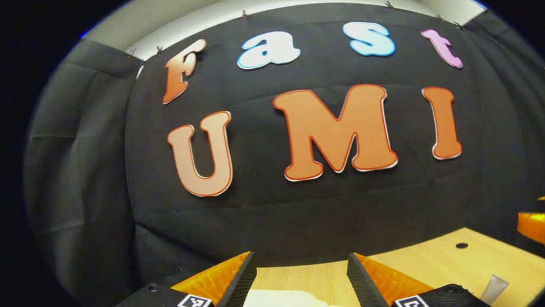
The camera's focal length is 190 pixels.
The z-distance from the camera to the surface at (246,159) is 62 cm.
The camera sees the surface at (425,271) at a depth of 28 cm.
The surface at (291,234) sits 59 cm from the camera.
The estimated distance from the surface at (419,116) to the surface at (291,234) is 63 cm.
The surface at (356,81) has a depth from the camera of 52 cm.
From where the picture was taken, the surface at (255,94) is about 60 cm away.
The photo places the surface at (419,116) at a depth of 46 cm.
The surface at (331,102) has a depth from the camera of 55 cm.
